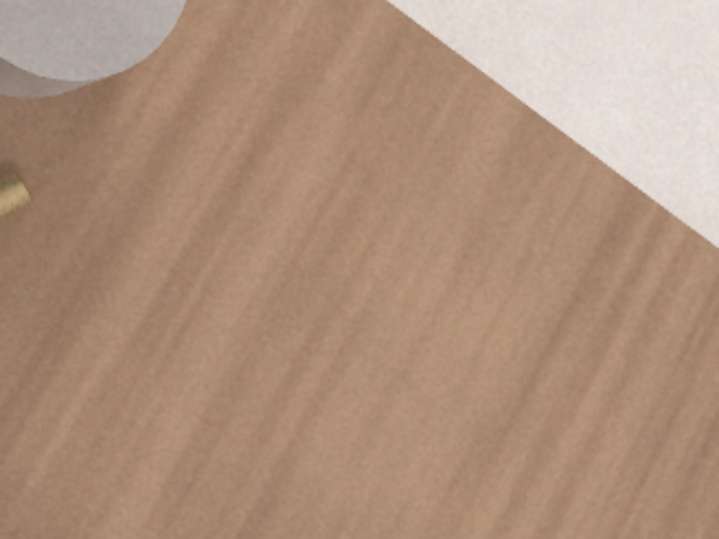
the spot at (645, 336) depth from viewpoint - 248 millimeters
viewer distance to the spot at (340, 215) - 223 millimeters
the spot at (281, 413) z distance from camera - 220 millimeters
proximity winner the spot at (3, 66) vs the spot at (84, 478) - the spot at (3, 66)
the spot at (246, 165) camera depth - 216 millimeters
